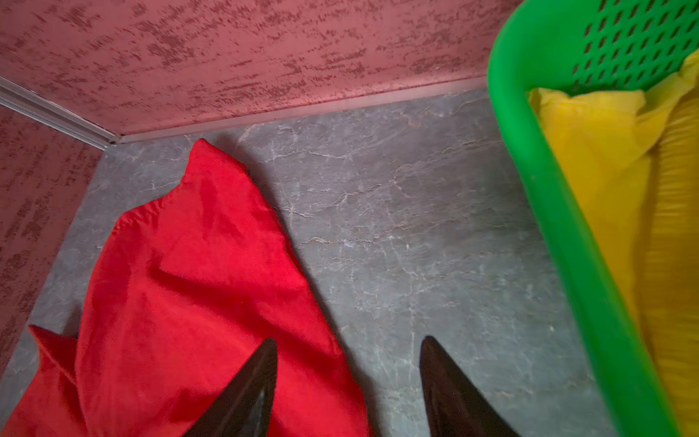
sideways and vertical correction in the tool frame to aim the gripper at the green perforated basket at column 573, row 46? It's 14.2 cm right and 10.5 cm up.
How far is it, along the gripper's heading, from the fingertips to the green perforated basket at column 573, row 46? 11.3 cm in the pointing direction.
